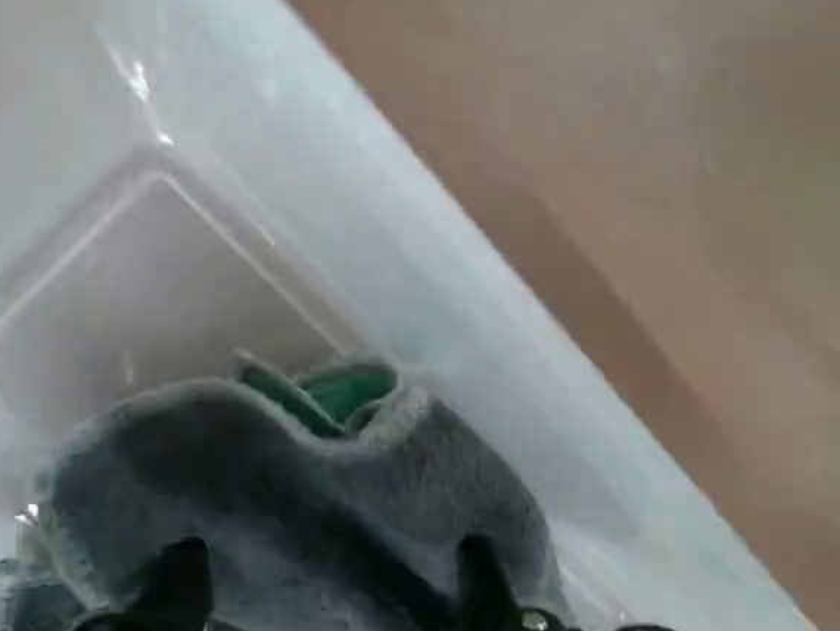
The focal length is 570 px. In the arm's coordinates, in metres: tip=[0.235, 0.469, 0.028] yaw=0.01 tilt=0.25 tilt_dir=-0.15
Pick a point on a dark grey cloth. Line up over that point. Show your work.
Dark grey cloth: at (310, 504)
Going straight down, the gripper lands at: (339, 552)
Offset right in the image ~ -0.010 m
Offset up in the image ~ 0.022 m
Image right, in the arm's axes = (cos(yaw), sin(yaw)) = (cos(0.01), sin(0.01)) = (1.000, 0.010)
Image up, in the arm's axes = (-sin(yaw), cos(yaw)) = (-0.010, 1.000)
Move = offset right * image right + offset up * image up = -0.010 * (1.000, 0.010) + 0.022 * (-0.010, 1.000) = (-0.010, 0.022) m
New position = tip + move = (0.235, 0.469) + (-0.010, 0.022) = (0.225, 0.491) m
Distance to move = sqrt((-0.010)**2 + 0.022**2) = 0.024 m
Already lined up (within 0.02 m)? 0.024 >= 0.02, so no
